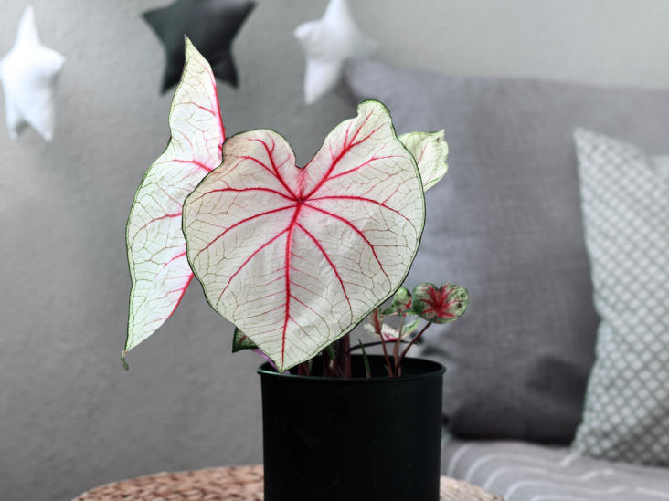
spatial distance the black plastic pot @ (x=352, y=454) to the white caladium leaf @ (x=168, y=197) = 0.24 m
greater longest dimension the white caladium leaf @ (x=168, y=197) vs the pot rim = The white caladium leaf
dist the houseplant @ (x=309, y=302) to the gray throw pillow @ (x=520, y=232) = 0.61 m
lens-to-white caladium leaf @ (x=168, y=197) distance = 0.91 m
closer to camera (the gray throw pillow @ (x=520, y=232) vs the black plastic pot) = The black plastic pot
